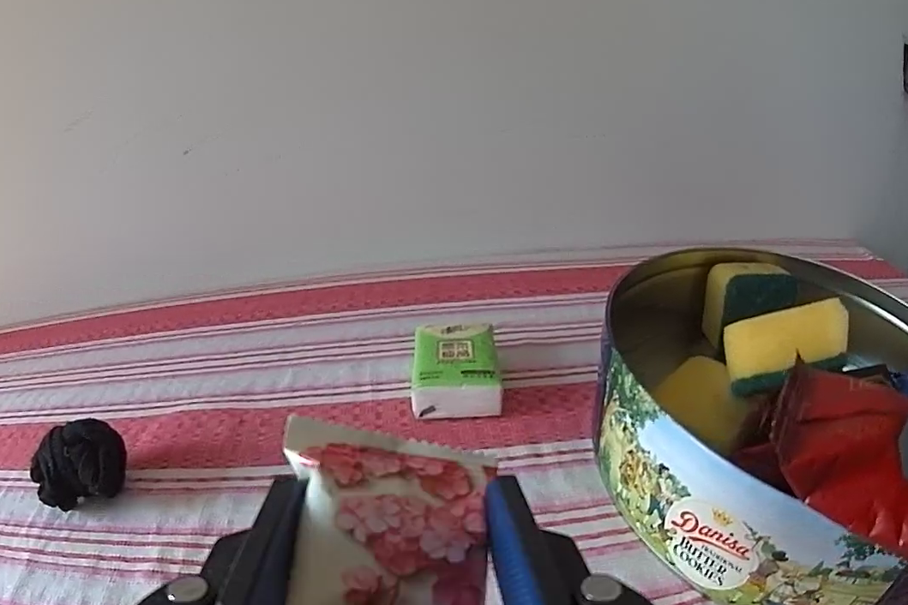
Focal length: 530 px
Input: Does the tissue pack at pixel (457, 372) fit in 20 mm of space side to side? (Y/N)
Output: N.
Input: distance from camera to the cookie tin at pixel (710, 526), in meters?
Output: 0.167 m.
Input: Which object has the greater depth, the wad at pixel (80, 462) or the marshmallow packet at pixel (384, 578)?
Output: The wad.
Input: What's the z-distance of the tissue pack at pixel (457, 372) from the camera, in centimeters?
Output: 28.3 cm.
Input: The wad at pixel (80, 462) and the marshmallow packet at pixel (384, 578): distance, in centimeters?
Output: 20.6 cm.
